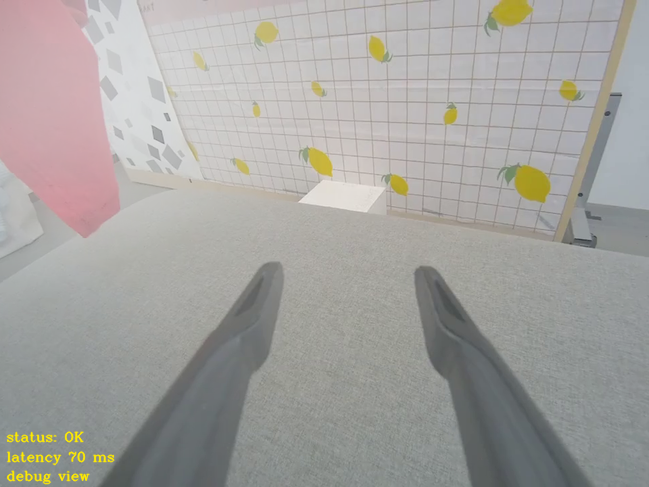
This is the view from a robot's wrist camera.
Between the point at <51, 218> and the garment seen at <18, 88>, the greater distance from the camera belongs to the point at <51, 218>.
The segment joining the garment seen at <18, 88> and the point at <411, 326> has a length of 13.9 inches.
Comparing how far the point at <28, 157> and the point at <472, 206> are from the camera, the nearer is the point at <28, 157>.
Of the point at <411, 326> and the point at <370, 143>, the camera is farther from the point at <370, 143>.
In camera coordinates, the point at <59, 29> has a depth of 9.5 inches.
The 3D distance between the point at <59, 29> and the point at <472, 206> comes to 34.7 inches.
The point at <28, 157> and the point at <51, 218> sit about 64.5 inches from each other.
